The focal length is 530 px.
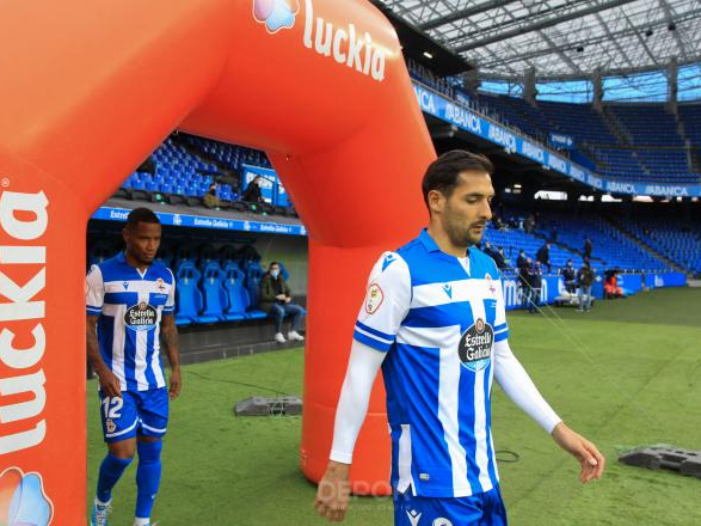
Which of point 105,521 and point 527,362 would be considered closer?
point 105,521

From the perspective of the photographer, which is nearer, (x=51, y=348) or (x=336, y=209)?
(x=51, y=348)

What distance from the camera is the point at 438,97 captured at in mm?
16279

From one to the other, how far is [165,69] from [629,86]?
44485 mm

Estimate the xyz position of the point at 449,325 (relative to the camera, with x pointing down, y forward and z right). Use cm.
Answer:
(21, 178, 33)

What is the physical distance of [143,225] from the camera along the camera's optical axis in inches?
120

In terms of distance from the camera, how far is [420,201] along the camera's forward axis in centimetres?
346

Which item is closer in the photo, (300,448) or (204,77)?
(204,77)

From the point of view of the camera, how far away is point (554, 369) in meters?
7.81

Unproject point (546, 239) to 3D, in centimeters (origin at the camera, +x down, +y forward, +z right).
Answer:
(-124, 2821, 1046)

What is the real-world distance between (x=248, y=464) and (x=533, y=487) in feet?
7.15

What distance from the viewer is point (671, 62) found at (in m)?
34.2

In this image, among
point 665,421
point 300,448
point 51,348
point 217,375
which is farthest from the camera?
point 217,375

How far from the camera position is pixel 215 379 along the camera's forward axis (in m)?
7.38

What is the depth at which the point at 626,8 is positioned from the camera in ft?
85.8

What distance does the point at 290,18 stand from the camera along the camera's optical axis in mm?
2459

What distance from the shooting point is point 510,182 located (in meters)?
31.3

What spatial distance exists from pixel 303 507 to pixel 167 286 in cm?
169

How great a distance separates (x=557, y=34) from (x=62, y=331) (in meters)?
32.8

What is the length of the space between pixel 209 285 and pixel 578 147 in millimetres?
30027

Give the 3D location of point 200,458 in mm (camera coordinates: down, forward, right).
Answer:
(1606, 4420, -1235)

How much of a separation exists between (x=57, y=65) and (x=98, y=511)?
98.8 inches

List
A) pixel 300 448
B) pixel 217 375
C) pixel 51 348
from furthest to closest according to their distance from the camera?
pixel 217 375 > pixel 300 448 > pixel 51 348
